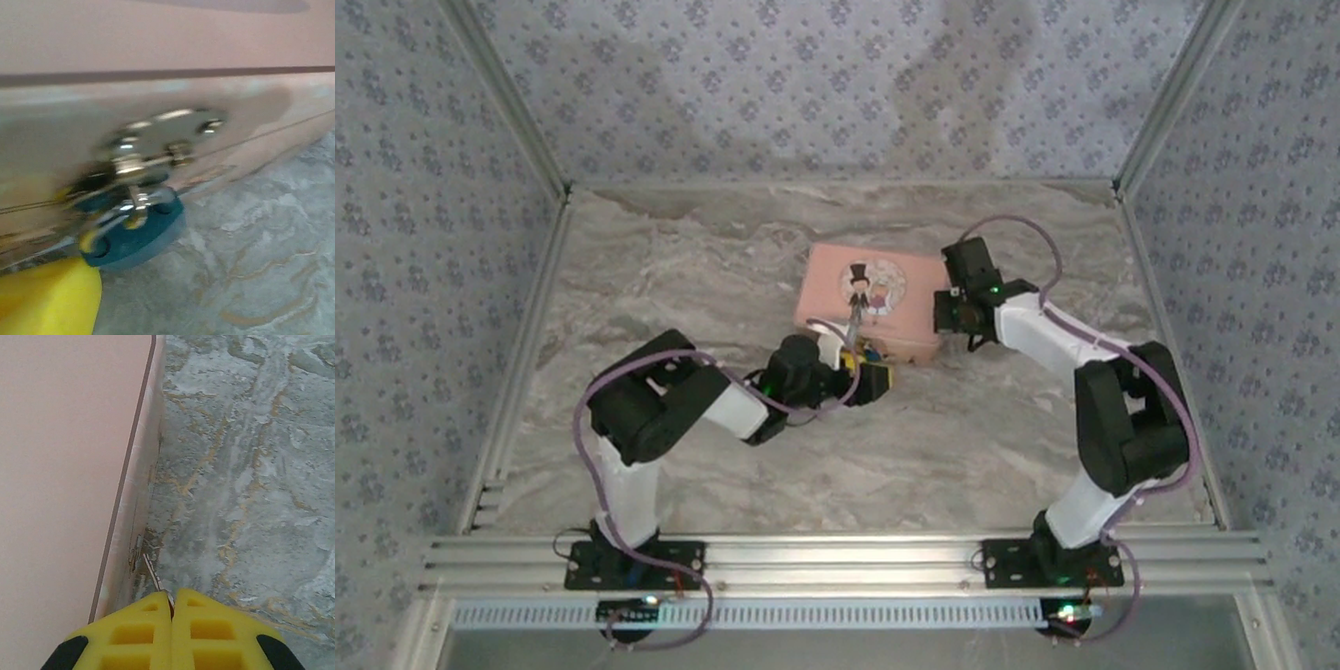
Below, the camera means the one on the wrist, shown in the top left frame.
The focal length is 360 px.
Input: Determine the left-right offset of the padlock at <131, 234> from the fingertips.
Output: Left by 2.3 centimetres.
